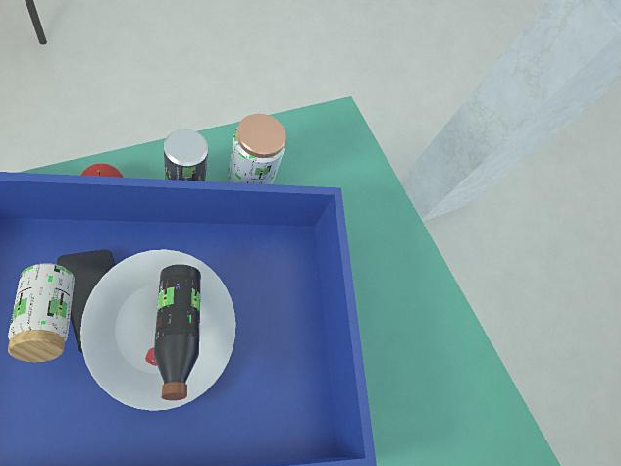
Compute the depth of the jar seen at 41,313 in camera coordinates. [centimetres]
Approximately 55.9 cm.

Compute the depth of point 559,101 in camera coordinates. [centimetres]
Approximately 129.6 cm.

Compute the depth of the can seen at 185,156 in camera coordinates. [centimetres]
Approximately 70.0 cm.

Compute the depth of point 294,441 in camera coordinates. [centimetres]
Approximately 68.8 cm.

